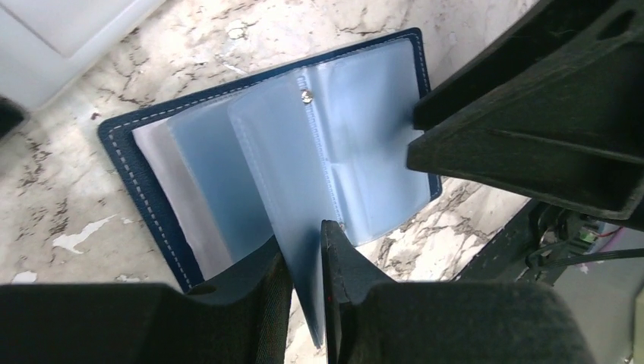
Estimate, in the real 3D scene, the distance from the point at (568, 177) to the point at (513, 51). -> Roughly 0.062m
How much further away from here is the point at (568, 177) than the point at (273, 349)? -> Roughly 0.047m
Please determine whether the point at (379, 208) is closer to the camera than the point at (410, 260). (Y/N) -> Y
Does the camera see the point at (43, 227) at a greater distance than the point at (509, 219)? (Y/N) -> N
